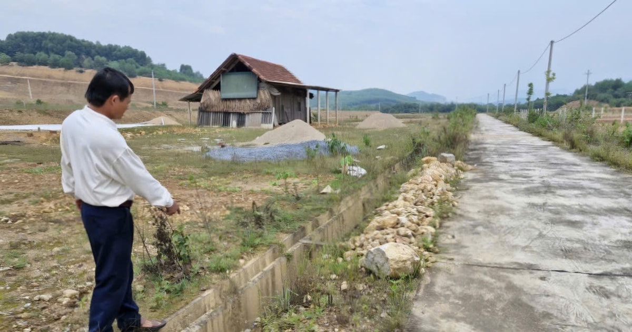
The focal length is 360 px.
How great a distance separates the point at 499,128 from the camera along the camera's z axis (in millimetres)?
23594

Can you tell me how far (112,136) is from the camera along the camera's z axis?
72.2 inches

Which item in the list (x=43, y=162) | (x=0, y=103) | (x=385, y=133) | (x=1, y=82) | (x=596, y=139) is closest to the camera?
(x=43, y=162)

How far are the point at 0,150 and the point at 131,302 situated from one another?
37.3ft

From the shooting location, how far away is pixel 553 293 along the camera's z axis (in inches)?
112

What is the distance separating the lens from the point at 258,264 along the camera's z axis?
3330 mm

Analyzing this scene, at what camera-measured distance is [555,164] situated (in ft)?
28.2

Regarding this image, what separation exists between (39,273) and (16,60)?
8045cm

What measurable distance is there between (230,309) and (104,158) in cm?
149

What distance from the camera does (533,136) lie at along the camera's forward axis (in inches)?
653

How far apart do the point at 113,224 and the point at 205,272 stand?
1.27 m

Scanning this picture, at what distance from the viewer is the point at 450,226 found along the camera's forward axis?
4.49 m

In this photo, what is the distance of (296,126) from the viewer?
1284 centimetres

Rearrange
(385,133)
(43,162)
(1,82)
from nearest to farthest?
(43,162) < (385,133) < (1,82)

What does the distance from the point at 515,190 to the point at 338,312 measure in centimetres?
473

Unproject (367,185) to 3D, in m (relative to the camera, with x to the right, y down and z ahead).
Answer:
(0.90, 0.34, 6.32)

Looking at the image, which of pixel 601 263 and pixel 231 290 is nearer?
pixel 231 290

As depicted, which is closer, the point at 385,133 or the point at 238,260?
the point at 238,260

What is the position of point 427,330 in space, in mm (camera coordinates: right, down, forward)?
(746, 1099, 2443)

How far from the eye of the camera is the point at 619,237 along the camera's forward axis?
3.98 meters

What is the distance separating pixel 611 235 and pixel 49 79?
223 feet

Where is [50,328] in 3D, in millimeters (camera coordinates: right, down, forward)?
(-1631, 999, 2242)

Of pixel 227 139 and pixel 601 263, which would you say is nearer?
pixel 601 263
